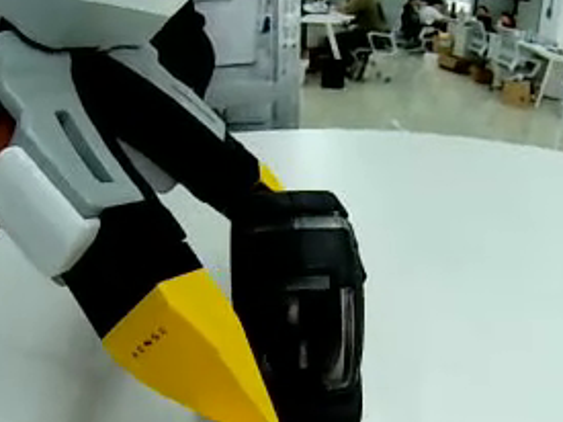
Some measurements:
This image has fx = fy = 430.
Q1. What's the camera's distance to the surface at 422,93?
A1. 395.6 cm.

Q2. Compute the norm of the vector from the surface at 422,93 to the surface at 240,230.
A2. 420.9 cm.

Q3. In this picture, how far from the camera is the surface at 95,175?
A3. 10.2 cm.

Q4. Which has the larger depth value, the surface at 375,314 or the surface at 271,68?
A4. The surface at 271,68.

